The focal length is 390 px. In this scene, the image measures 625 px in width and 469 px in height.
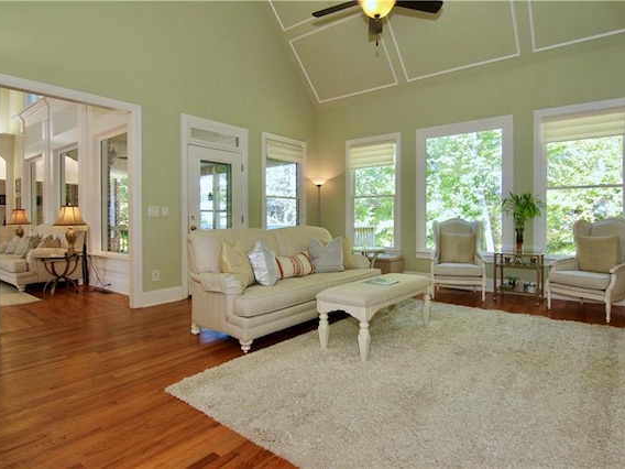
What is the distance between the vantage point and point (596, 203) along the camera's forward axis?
15.1 feet

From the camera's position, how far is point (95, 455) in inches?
69.6

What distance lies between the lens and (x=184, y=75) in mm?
5039

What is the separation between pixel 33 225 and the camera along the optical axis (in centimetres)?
792

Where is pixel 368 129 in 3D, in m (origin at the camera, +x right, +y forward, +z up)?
(0.95, 6.54, 1.78)

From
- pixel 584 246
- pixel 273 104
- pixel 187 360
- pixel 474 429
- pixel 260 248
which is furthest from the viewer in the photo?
pixel 273 104

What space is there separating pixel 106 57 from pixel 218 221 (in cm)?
236

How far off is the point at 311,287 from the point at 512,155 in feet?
11.5

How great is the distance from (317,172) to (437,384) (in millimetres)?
5331

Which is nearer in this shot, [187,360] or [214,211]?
[187,360]

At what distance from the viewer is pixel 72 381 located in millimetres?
2569

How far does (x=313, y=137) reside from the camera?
23.5 ft

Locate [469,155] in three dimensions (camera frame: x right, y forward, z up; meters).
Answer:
(2.27, 5.54, 1.14)

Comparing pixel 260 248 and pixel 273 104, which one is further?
pixel 273 104

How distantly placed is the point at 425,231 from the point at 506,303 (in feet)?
5.56

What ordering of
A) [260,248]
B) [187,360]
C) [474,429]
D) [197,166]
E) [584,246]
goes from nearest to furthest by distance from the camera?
[474,429]
[187,360]
[260,248]
[584,246]
[197,166]

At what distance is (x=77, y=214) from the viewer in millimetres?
5783

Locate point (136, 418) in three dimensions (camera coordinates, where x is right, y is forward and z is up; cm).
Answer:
(-92, 207, -96)

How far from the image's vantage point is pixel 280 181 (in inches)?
263

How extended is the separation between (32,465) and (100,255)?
4.79 metres

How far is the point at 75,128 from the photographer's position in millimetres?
6465

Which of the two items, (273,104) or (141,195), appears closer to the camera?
(141,195)

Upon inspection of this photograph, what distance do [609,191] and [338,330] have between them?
376 cm
